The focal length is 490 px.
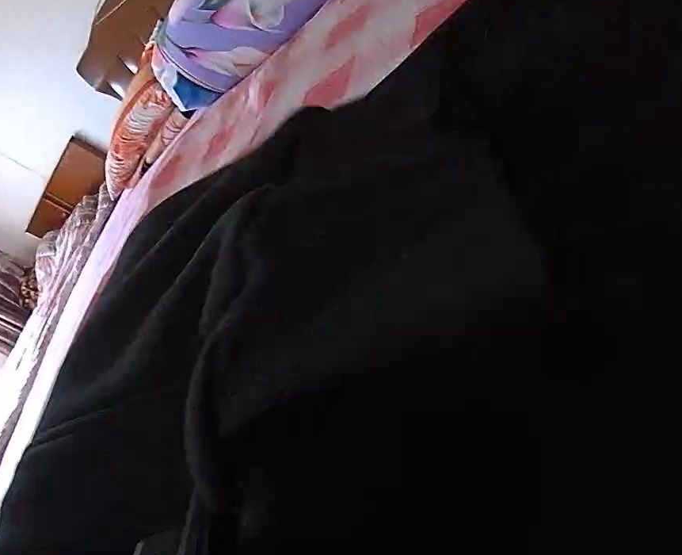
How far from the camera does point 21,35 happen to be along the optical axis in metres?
1.96

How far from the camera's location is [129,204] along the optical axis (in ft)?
5.06

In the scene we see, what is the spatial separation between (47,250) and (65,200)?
47.0 centimetres

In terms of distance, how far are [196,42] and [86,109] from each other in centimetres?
158.9

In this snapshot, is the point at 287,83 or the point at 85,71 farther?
the point at 85,71

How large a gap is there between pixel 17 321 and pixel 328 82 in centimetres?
408.6

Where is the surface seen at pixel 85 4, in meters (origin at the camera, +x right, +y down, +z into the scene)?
(-1.094, -1.373, 1.831)

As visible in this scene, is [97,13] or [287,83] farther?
[97,13]

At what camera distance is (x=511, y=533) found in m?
0.09

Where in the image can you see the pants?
(527, 330)

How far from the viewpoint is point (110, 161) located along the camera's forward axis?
173.4cm

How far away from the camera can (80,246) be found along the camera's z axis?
8.767 ft

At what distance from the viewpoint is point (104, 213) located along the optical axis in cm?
255.0

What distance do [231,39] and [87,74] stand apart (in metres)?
1.37

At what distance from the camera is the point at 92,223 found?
2.74 metres

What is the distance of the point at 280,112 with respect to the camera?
0.41m

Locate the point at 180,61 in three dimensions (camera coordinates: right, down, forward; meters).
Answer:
(-0.422, -0.644, 1.266)
